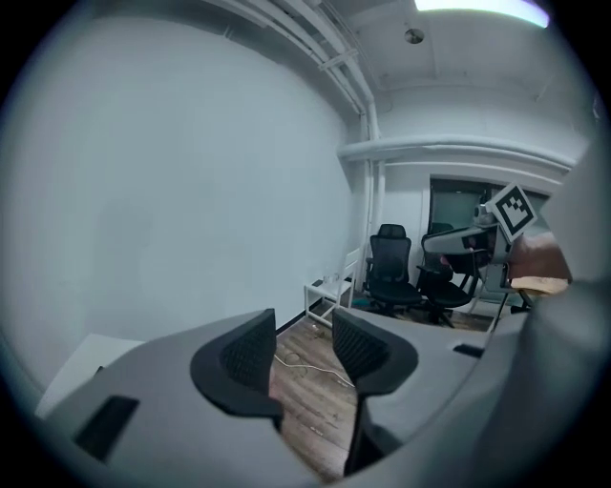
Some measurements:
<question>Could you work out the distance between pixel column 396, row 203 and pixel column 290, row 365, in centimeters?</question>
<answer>About 235.8 centimeters.</answer>
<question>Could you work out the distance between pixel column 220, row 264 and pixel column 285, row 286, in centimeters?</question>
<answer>About 68.2 centimeters.</answer>
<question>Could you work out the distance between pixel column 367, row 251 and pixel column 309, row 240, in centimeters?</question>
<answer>About 104.8 centimeters.</answer>
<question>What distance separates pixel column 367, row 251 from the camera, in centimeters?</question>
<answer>Around 207.2 centimeters.</answer>
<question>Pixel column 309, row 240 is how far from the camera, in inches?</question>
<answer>Pixel column 309, row 240 sits about 60.5 inches away.</answer>
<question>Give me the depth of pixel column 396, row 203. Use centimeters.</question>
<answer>188.1 centimeters or so.</answer>
